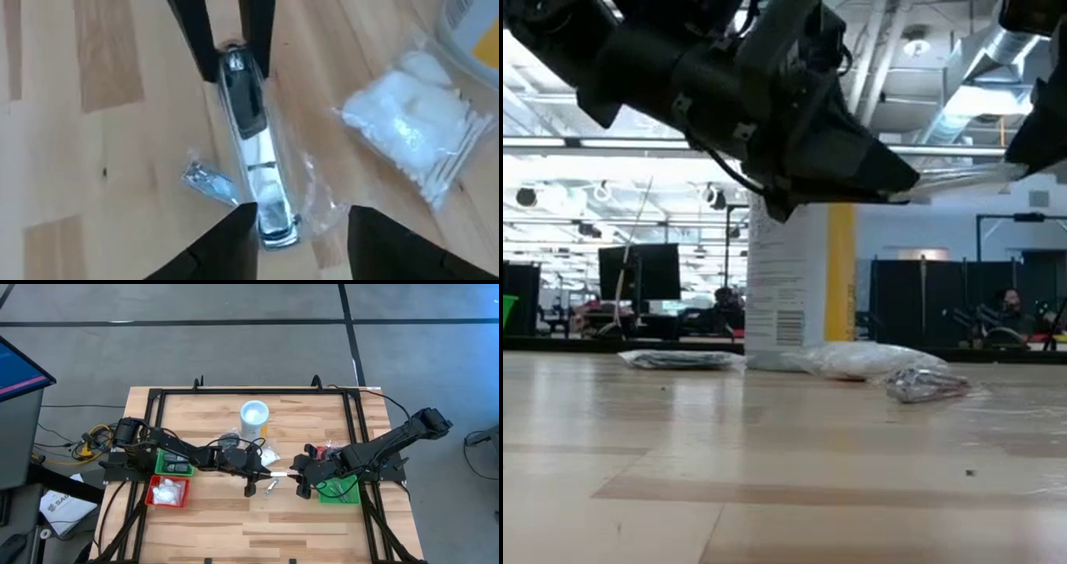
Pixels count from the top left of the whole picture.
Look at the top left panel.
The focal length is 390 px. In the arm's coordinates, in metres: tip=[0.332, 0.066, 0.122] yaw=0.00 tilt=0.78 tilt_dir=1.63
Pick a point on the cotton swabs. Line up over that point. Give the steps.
Cotton swabs: at (417, 124)
Spot straight below the gripper: (297, 274)
Gap right in the picture ≈ 0.076 m
Gap up in the picture ≈ 0.085 m
Picture right, in the arm's axes = (cos(yaw), sin(yaw)) = (cos(0.00), sin(0.00)) = (1.000, 0.000)
Picture up, in the arm's axes = (-sin(yaw), cos(yaw)) = (0.000, 1.000)
Move = gap right · picture right + gap up · picture up = 0.076 · (1.000, 0.000) + 0.085 · (0.000, 1.000) = (0.076, 0.085) m
Target = tip + move = (0.332, 0.066) + (0.076, 0.085) = (0.408, 0.151) m
Length of the move = √(0.076² + 0.085²) = 0.114 m
Lined up before the move (within 0.02 m)? 0.114 ≥ 0.02, so no
